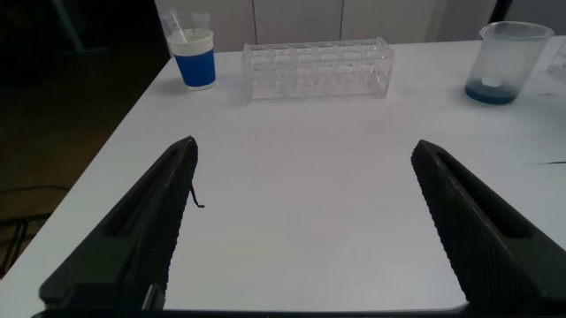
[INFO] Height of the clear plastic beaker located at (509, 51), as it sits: 9.9 cm.
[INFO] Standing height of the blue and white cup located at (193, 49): 9.1 cm.
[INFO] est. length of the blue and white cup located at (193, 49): 10.6 cm.
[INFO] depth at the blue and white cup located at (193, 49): 47.8 cm.
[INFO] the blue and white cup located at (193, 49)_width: 6.3 cm.
